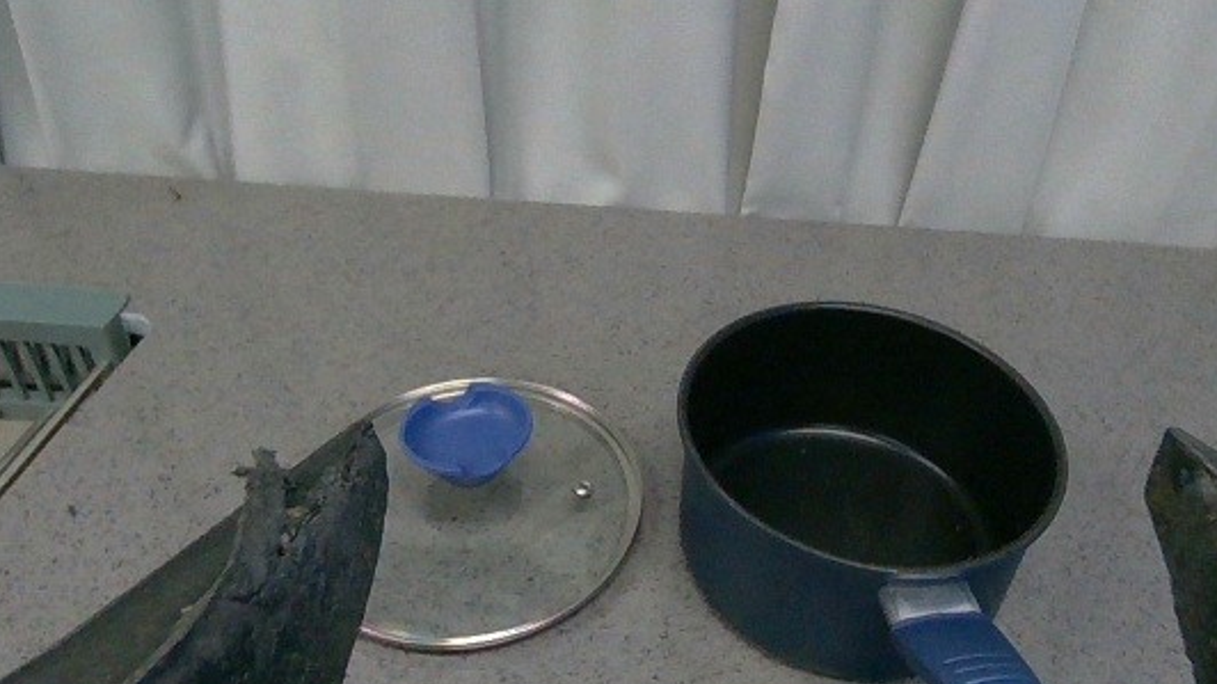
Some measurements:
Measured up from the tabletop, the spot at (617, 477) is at 0.0 centimetres.
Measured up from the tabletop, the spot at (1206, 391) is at 0.0 centimetres.
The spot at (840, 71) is 12.7 centimetres above the tabletop.
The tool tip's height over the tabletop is 27.9 centimetres.
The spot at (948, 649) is 8.5 centimetres above the tabletop.
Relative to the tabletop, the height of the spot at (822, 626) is 4.1 centimetres.
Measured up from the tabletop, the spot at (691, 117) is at 8.3 centimetres.
